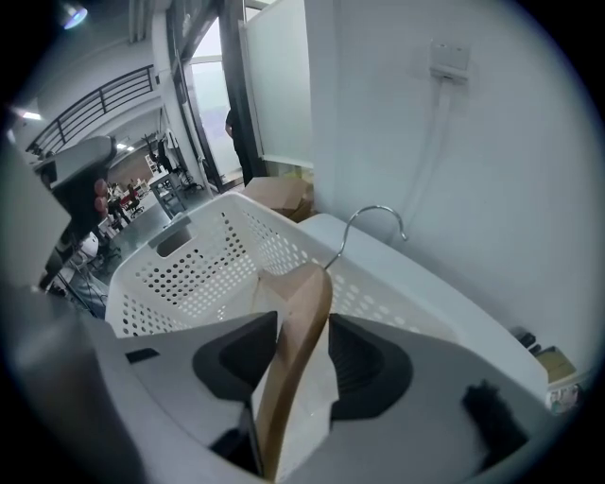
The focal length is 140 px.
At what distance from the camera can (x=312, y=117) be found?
0.377m

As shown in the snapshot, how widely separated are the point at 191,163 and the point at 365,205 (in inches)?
141.87

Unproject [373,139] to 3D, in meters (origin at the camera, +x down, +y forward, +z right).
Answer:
(-0.284, 0.317, 0.193)

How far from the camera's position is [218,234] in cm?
24.5

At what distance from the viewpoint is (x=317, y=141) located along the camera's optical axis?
1.383 feet

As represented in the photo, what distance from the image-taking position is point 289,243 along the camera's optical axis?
0.187 m

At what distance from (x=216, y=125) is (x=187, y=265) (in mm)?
2908

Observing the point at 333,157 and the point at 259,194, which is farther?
the point at 259,194

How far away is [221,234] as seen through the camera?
0.819 ft

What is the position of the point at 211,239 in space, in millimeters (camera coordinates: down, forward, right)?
(-6, 238, -171)

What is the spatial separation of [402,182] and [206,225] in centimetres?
48.4

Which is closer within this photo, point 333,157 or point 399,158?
point 399,158

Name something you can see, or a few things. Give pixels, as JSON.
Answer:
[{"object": "hanger", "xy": [295, 331]}]

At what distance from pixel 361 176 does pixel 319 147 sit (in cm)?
17.1

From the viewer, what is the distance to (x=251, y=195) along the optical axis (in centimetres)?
57.0

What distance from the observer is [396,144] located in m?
0.287

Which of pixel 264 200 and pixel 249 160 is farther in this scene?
pixel 249 160

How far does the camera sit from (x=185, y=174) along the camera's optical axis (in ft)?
7.945
